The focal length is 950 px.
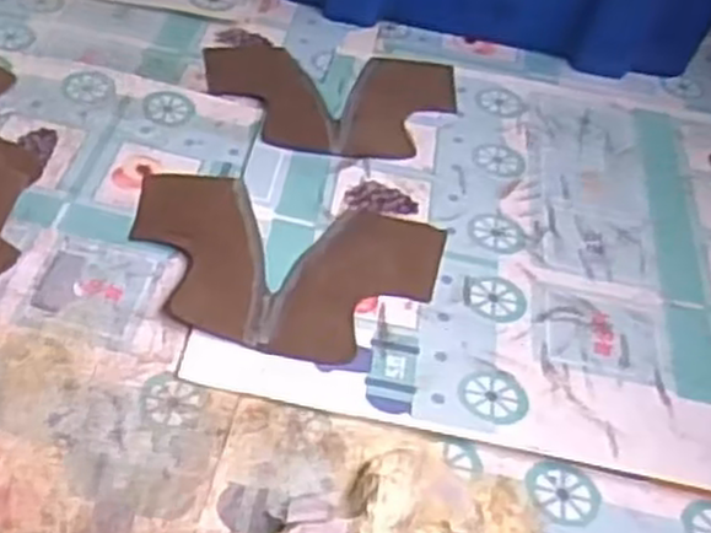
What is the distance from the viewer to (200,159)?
667 mm

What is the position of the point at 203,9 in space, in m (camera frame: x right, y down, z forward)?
(-0.132, -0.221, 0.812)

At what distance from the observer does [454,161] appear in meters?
0.711

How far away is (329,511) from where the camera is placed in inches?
18.63

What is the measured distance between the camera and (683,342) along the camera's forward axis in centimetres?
61.1

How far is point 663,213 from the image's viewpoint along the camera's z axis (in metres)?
0.701

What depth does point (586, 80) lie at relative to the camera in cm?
82.8

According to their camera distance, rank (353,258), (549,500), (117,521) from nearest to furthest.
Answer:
(117,521) < (549,500) < (353,258)

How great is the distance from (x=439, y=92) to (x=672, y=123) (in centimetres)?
18.7

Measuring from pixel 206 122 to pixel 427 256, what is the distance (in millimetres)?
197

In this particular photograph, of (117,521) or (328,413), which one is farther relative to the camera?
(328,413)

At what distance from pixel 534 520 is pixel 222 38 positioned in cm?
47.7

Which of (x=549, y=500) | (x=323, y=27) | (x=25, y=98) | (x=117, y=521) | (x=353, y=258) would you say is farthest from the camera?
(x=323, y=27)

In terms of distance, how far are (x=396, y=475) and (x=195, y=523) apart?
4.14 inches

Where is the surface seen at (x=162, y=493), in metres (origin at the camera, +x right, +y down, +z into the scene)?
(-0.098, 0.115, 0.474)

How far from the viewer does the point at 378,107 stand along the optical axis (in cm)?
74.5

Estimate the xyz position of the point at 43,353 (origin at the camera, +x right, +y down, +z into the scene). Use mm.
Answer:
(-176, 49, 520)

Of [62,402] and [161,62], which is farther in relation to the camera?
[161,62]

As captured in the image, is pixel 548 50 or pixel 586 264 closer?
pixel 586 264

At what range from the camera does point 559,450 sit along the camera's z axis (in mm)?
532

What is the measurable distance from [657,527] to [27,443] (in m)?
0.330

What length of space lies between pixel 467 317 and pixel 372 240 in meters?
0.082

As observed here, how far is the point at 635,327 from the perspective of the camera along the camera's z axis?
614 millimetres
